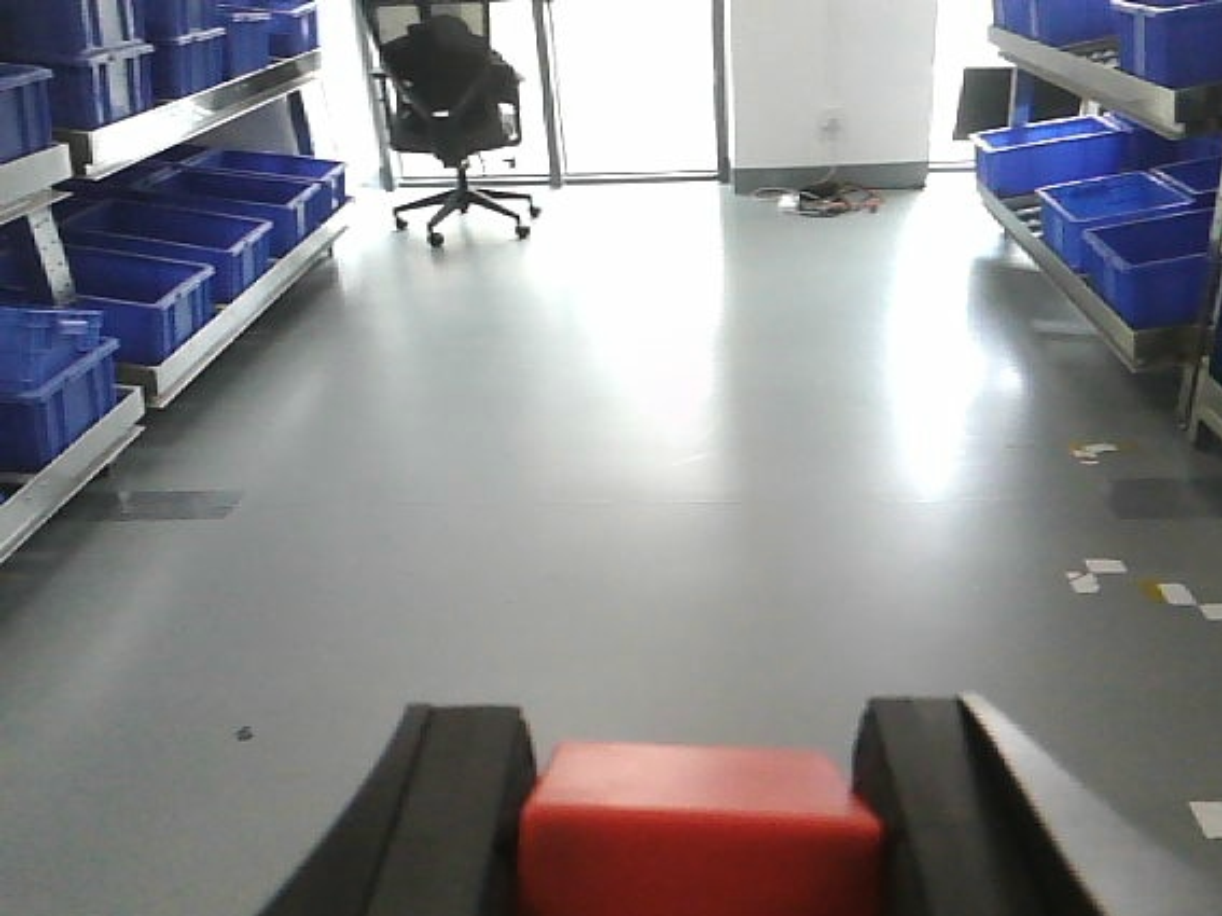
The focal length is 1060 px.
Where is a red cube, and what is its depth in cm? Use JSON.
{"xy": [701, 882], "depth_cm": 9.3}
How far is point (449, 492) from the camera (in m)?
2.392
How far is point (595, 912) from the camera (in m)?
0.094
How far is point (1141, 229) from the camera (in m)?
2.763
